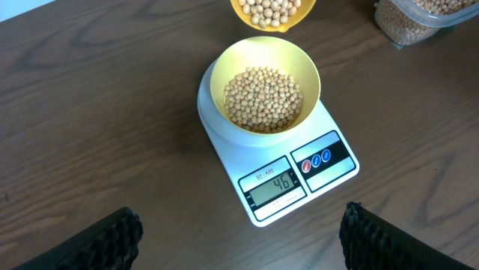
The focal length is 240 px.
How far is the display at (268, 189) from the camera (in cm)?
28.5
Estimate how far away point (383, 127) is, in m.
0.335
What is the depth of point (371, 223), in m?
0.079
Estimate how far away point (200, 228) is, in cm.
29.4
